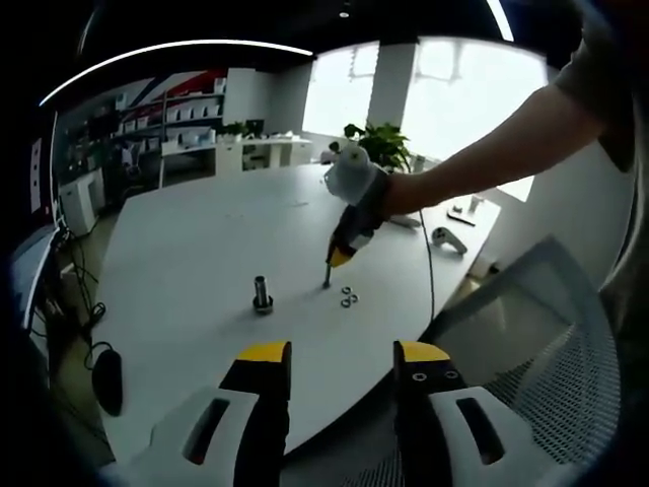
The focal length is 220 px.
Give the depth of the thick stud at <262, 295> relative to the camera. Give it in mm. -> 315 mm
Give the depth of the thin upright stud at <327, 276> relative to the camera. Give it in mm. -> 400 mm
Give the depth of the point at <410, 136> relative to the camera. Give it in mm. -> 2447 mm
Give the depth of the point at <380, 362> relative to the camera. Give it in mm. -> 286 mm
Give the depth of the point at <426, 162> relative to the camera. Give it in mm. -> 2381 mm
